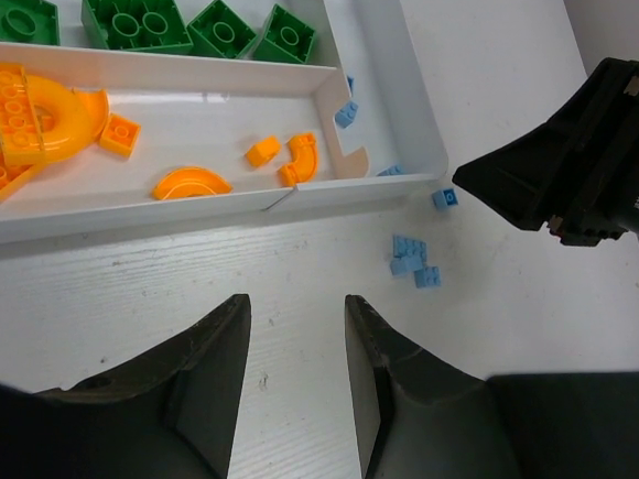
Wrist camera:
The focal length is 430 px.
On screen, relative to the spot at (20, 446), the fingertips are higher.
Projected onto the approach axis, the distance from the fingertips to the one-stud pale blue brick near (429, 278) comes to 0.109 metres.
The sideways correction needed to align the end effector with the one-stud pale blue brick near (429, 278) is 0.089 metres right.
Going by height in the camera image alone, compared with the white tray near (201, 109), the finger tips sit lower.
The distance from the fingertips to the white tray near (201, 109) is 0.165 metres.
